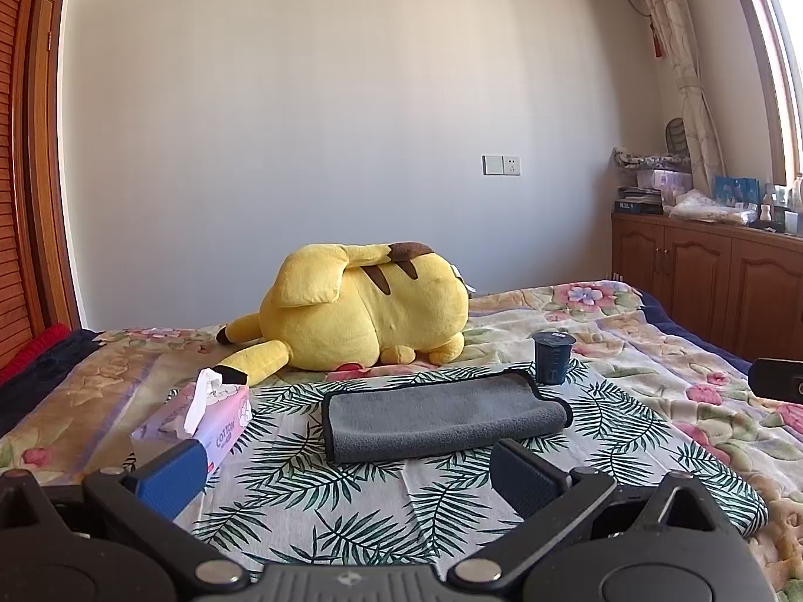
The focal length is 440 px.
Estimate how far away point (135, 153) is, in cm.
148.7
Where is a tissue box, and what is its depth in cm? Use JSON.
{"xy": [206, 423], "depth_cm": 42.6}
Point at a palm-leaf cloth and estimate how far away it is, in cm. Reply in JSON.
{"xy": [348, 500], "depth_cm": 38.0}
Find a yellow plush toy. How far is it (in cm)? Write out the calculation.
Location: (366, 311)
Edge pixels: (259, 308), (468, 304)
Size in pixels = √((468 - 259)² + (308 - 304)²) = 209 px
Physical size ≈ 36.1 cm
Distance from the camera = focal length × physical size / size in pixels = 440 × 36.1 / 209 = 76.0 cm
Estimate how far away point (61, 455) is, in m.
0.455
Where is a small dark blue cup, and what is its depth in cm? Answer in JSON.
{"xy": [553, 356], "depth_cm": 56.4}
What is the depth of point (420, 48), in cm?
143.6
